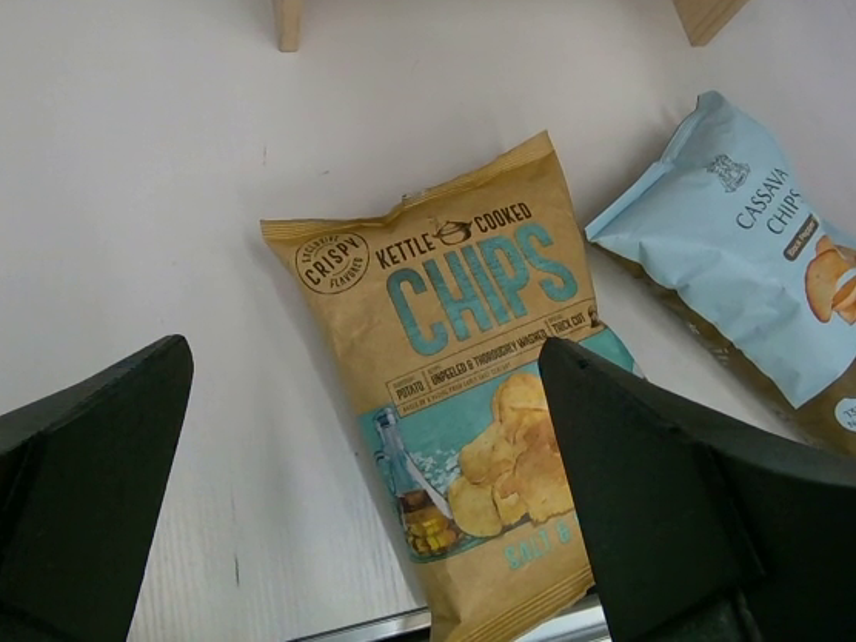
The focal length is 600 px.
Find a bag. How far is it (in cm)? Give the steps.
Pixel: (439, 296)
Edges: (410, 197), (563, 605)
Size in the image = √((563 − 410)² + (605 − 197)²) = 436 px
Real size ≈ 25.5 cm
Distance from the camera = focal length × real size ÷ size in the image = 600 × 25.5 ÷ 436 = 35.1 cm
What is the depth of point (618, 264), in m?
0.456
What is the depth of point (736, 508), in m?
0.072
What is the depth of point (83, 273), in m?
0.392
